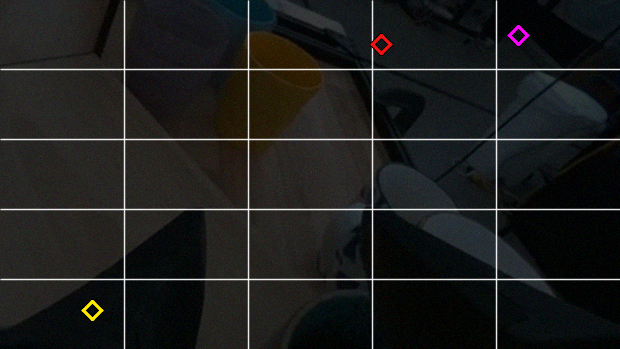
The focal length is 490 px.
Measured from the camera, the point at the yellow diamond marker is six centimetres away.
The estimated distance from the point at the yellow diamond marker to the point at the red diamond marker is three hundred ninety-one centimetres.
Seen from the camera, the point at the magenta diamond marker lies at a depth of five hundred eighty-nine centimetres.
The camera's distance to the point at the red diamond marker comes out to three hundred seventy-nine centimetres.
